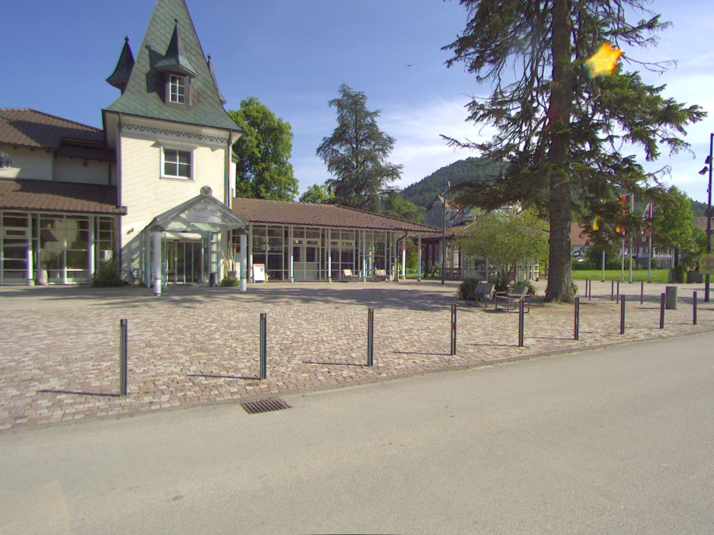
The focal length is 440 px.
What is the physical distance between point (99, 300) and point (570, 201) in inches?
670

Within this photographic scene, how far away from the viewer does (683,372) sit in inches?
249

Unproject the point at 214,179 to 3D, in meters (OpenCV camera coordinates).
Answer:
(-7.62, -4.51, 23.53)

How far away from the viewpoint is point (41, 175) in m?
23.4

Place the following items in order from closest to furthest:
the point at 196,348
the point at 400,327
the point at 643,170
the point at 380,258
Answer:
the point at 196,348 → the point at 400,327 → the point at 643,170 → the point at 380,258

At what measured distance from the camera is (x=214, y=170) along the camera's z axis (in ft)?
77.3

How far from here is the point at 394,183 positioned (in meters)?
49.1

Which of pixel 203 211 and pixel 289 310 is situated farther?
pixel 203 211

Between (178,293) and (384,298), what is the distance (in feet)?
24.0

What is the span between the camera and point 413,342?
8447 millimetres

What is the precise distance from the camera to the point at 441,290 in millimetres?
19487

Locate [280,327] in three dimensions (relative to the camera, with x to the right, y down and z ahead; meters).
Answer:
(-1.71, 1.28, 9.73)

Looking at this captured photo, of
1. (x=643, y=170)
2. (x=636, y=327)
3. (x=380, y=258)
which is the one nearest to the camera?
(x=636, y=327)

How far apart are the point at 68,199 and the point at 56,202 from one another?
0.69 metres

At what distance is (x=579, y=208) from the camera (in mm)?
19427

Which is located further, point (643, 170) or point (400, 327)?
point (643, 170)

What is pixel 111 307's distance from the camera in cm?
1183

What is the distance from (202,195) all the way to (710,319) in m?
16.6

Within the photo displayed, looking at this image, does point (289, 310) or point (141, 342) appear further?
point (289, 310)

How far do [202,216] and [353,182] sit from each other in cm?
3069

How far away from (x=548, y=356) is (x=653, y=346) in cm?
245

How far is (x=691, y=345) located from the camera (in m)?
8.53

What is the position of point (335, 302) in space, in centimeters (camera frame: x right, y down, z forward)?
(-69, 109, 1407)
